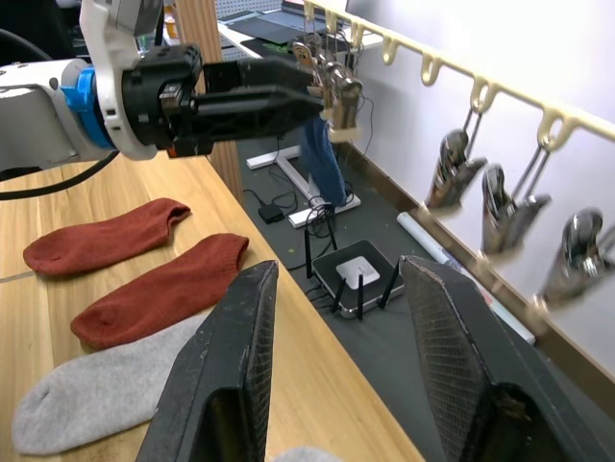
Query: Checking: how far is the spot at x=152, y=219 from my camera right now?
A) 19.2 in
B) 32.3 in
C) 54.2 in
D) 11.4 in
Result: A
Query: dist the spot at x=20, y=87 to the spot at x=424, y=364?
A) 9.7 in
B) 6.3 in
Result: A
Query: Could you check which is nearer to the camera, the spot at x=216, y=127 or the spot at x=335, y=291?
A) the spot at x=335, y=291
B) the spot at x=216, y=127
Result: B
Query: Need the camera-distance difference: the spot at x=350, y=288 minus the spot at x=20, y=87.
A) 52.9 in
B) 24.4 in
C) 35.9 in
Result: C
Query: farther from camera: the spot at x=253, y=51 than the spot at x=424, y=364?
A) No
B) Yes
Result: B
